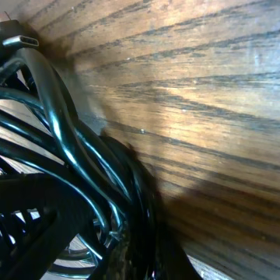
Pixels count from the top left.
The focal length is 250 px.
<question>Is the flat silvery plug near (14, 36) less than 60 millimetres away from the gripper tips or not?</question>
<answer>No.</answer>
